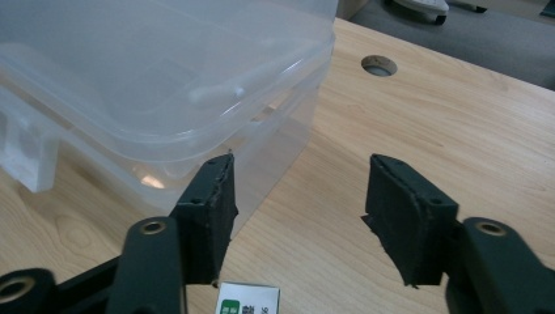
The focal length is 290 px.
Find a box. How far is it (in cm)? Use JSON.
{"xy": [245, 297], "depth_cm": 12.5}
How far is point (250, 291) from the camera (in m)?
0.13
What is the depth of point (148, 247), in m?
0.06
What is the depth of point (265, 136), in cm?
18.5
